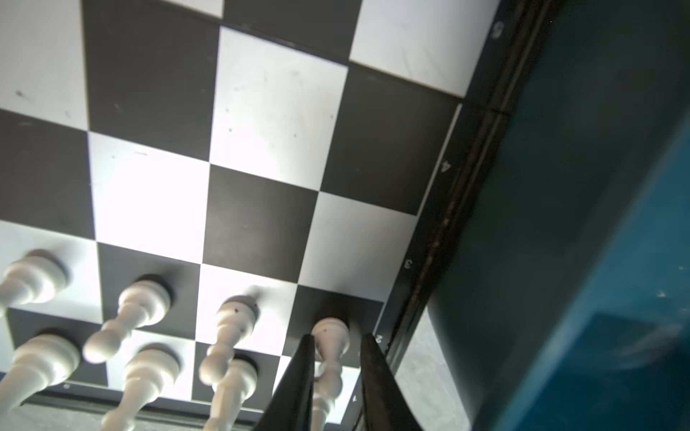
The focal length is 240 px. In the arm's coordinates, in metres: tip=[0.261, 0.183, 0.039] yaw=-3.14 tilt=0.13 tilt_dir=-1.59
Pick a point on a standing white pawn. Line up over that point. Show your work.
Standing white pawn: pixel (331, 330)
Where the gripper would land: (334, 347)
Gap right in the picture ≈ -0.002 m
Gap up in the picture ≈ 0.006 m
Picture right, in the arm's axes = (cos(yaw), sin(yaw)) = (cos(-3.14), sin(-3.14)) = (-1.000, -0.002)
Picture up, in the arm's axes = (-sin(yaw), cos(yaw)) = (0.002, -1.000)
Move = gap right × picture right + gap up × picture up = -0.002 × (-1.000, -0.002) + 0.006 × (0.002, -1.000) = (0.002, -0.006) m
Target = tip + move = (0.261, 0.183) + (0.002, -0.006) = (0.263, 0.177) m
Length of the move = √(0.002² + (-0.006)²) = 0.006 m
Lined up before the move (within 0.02 m)? 0.006 < 0.02, so yes
